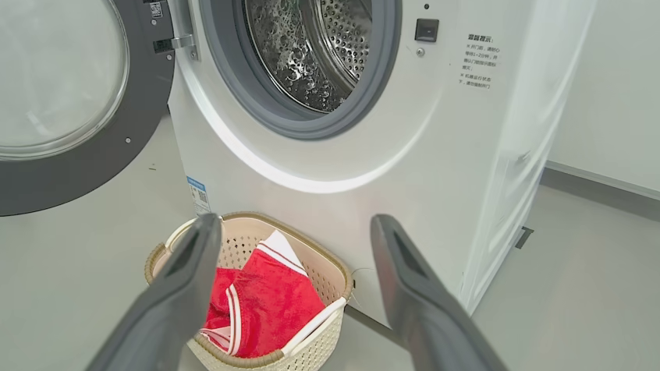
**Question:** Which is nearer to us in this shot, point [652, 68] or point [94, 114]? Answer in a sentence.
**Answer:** Point [94, 114] is the nearer one.

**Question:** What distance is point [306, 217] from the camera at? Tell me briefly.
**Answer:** Approximately 0.574 meters.

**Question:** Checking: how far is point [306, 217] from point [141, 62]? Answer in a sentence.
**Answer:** They're about 0.337 meters apart.

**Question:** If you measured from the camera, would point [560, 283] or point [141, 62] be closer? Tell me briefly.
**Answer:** Going with point [141, 62].

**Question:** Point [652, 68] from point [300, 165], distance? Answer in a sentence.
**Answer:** The distance is about 0.692 meters.

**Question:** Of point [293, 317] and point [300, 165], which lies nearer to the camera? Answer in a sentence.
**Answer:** That's point [293, 317].

